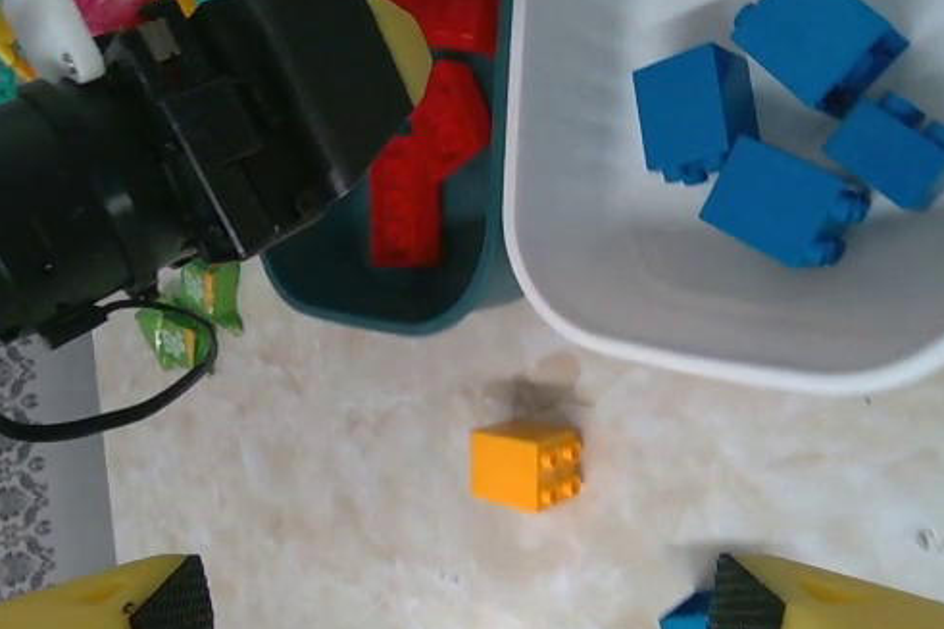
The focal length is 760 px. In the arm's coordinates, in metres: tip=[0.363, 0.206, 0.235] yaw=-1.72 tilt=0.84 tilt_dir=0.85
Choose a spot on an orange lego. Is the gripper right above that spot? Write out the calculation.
Orange lego: at (529, 468)
Going straight down, the gripper lands at: (909, 389)
Gap right in the picture ≈ -0.138 m
Gap up in the picture ≈ -0.043 m
Picture right, in the arm's axes = (cos(yaw), sin(yaw)) = (cos(-1.72), sin(-1.72)) = (-0.149, -0.989)
Picture up, in the arm's axes = (-sin(yaw), cos(yaw)) = (0.989, -0.149)
Move = gap right × picture right + gap up × picture up = -0.138 × (-0.149, -0.989) + (-0.043) × (0.989, -0.149) = (-0.022, 0.143) m
Goal = tip + move = (0.363, 0.206) + (-0.022, 0.143) = (0.341, 0.349) m
Distance to move = √((-0.022)² + 0.143²) = 0.145 m
Lined up (within 0.02 m)? 0.145 ≥ 0.02, so no
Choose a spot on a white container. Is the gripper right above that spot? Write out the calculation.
White container: at (610, 270)
Going straight down, the gripper lands at: (909, 389)
Gap right in the picture ≈ -0.098 m
Gap up in the picture ≈ 0.042 m
Picture right, in the arm's axes = (cos(yaw), sin(yaw)) = (cos(-1.72), sin(-1.72)) = (-0.149, -0.989)
Picture up, in the arm's axes = (-sin(yaw), cos(yaw)) = (0.989, -0.149)
Move = gap right × picture right + gap up × picture up = -0.098 × (-0.149, -0.989) + 0.042 × (0.989, -0.149) = (0.056, 0.091) m
Goal = tip + move = (0.363, 0.206) + (0.056, 0.091) = (0.419, 0.297) m
Distance to move = √(0.056² + 0.091²) = 0.107 m
Lined up (within 0.02 m)? 0.107 ≥ 0.02, so no
